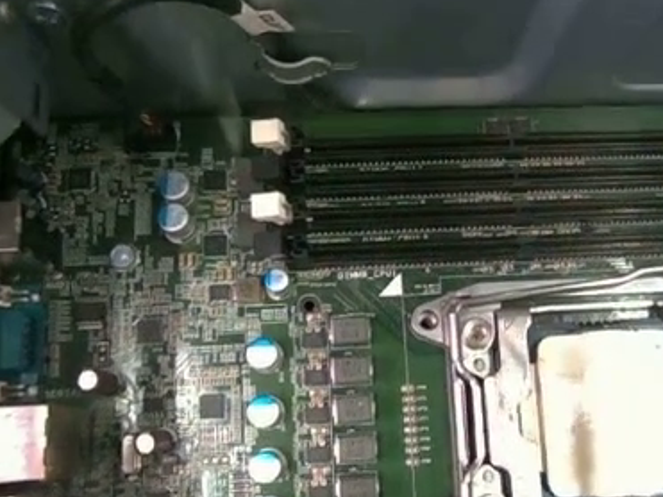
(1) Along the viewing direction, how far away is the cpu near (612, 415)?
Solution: Approx. 18.0 cm.
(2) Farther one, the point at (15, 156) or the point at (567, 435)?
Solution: The point at (15, 156).
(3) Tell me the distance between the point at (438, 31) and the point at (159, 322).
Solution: Approx. 10.8 cm.
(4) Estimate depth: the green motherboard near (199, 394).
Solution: Approx. 19.4 cm.
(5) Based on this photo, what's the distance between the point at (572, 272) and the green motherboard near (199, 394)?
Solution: Approx. 11.0 cm.
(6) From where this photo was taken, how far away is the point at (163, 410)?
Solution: Approx. 19.3 cm.
